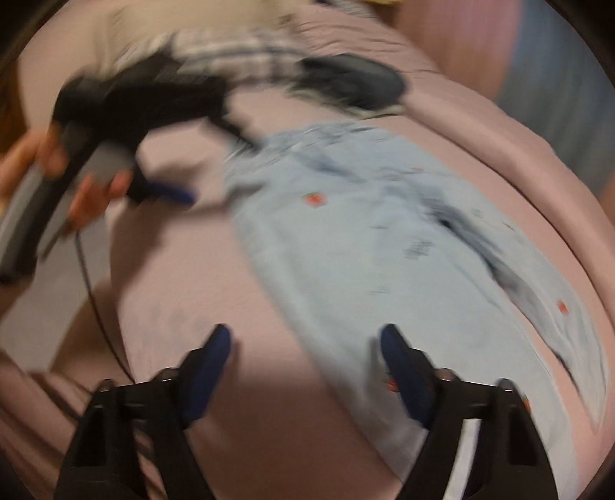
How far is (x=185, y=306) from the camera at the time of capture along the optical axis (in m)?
0.161

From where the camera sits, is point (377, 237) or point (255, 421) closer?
point (255, 421)

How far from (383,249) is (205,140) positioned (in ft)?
1.088

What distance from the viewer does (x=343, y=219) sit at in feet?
0.723

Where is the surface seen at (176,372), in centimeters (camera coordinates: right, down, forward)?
(-4.8, 4.2, 7.1)

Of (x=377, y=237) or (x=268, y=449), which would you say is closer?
(x=268, y=449)

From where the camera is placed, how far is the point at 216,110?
0.128 m

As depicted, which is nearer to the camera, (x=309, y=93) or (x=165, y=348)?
(x=165, y=348)

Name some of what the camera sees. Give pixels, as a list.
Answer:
- cable (94,303)

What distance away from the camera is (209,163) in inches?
11.31

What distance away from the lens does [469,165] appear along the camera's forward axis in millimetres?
379

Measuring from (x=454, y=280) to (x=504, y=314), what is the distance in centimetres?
6.5

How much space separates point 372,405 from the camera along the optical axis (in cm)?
12.3

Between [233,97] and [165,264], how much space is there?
1.680ft

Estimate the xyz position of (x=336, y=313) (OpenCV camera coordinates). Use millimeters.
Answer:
(21, 37, 163)

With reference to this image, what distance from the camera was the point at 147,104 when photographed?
10.2cm

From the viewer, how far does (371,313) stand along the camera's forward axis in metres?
0.163

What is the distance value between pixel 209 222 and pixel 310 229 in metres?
0.099
